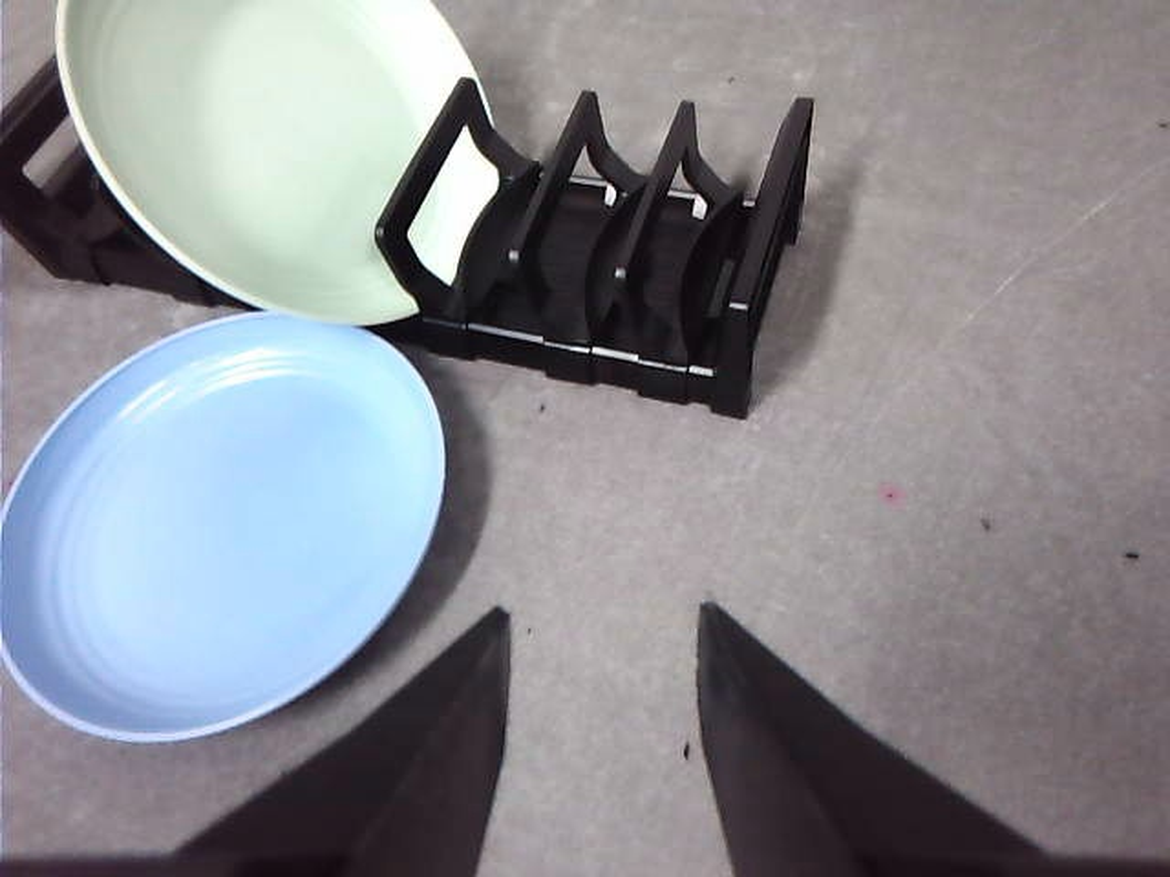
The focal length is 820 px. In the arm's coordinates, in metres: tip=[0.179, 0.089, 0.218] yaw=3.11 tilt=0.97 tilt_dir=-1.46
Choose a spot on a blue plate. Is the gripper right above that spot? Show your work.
Blue plate: pixel (222, 521)
Spot straight below the gripper: (708, 833)
Offset right in the image ≈ -0.205 m
Offset up in the image ≈ 0.127 m
Image right, in the arm's axes = (cos(yaw), sin(yaw)) = (cos(3.11), sin(3.11)) = (-1.000, 0.032)
Image up, in the arm's axes = (-sin(yaw), cos(yaw)) = (-0.032, -1.000)
Move = offset right × image right + offset up × image up = -0.205 × (-1.000, 0.032) + 0.127 × (-0.032, -1.000) = (0.201, -0.134) m
Target = tip + move = (0.179, 0.089) + (0.201, -0.134) = (0.380, -0.045) m
Length of the move = √(0.201² + (-0.134)²) = 0.242 m
Lined up (within 0.02 m)? 0.242 ≥ 0.02, so no
